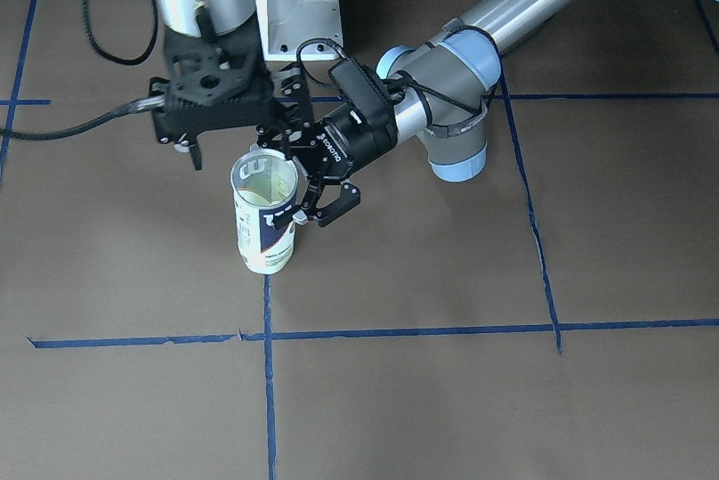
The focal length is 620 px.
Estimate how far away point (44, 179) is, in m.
0.920
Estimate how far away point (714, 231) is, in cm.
93.0
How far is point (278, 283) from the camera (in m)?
0.863
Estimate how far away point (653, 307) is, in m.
0.880
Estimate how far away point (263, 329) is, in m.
0.837
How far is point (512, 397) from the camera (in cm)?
81.4
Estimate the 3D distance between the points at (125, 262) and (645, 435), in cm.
73.6
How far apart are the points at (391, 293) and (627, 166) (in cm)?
44.2
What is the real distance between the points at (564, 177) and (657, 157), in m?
0.164
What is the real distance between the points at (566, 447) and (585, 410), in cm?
5.9
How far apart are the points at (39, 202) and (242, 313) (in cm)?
34.6
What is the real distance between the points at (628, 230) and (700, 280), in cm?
12.1
